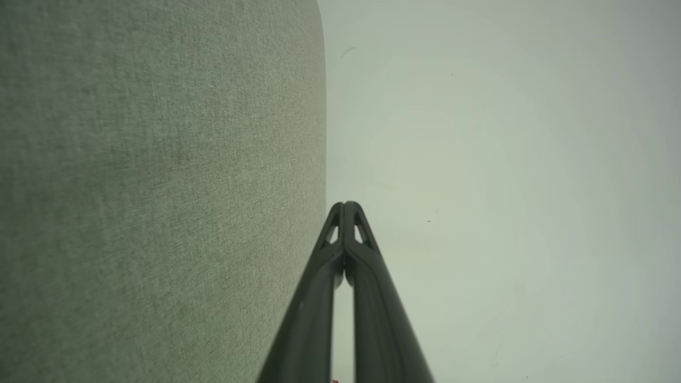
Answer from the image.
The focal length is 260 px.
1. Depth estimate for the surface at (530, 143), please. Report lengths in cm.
45.0
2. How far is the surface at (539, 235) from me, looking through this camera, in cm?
44.8
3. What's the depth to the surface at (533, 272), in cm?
45.2
